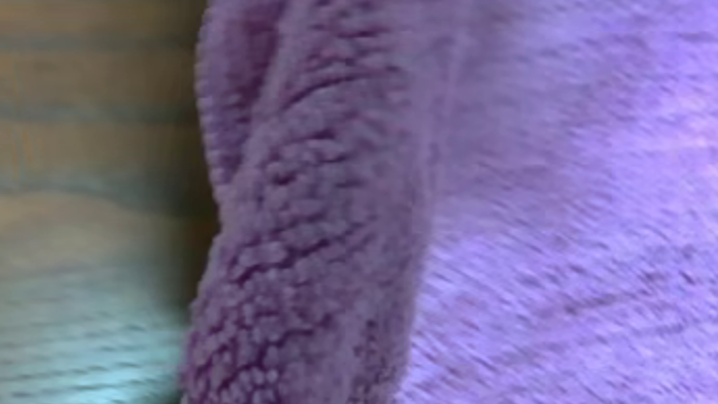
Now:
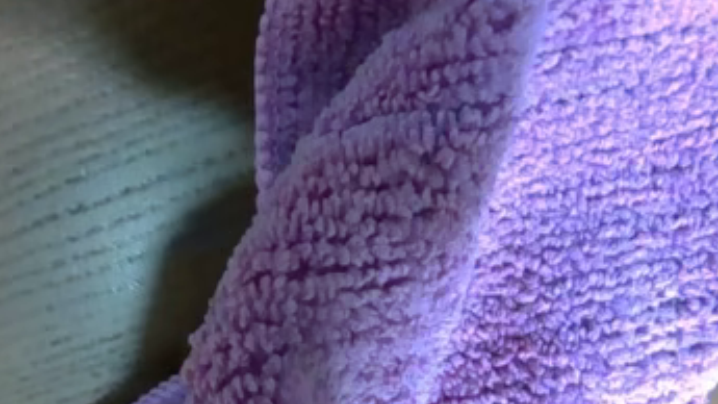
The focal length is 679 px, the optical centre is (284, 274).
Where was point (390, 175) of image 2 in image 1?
moved
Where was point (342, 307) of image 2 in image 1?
moved
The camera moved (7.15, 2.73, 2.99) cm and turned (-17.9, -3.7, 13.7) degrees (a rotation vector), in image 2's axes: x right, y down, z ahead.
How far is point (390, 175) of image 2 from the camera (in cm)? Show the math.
In image 1: it moved, so can't triangulate
Depth ≈ 9.3 cm
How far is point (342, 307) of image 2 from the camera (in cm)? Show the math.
In image 1: it moved, so can't triangulate
Depth ≈ 9.1 cm
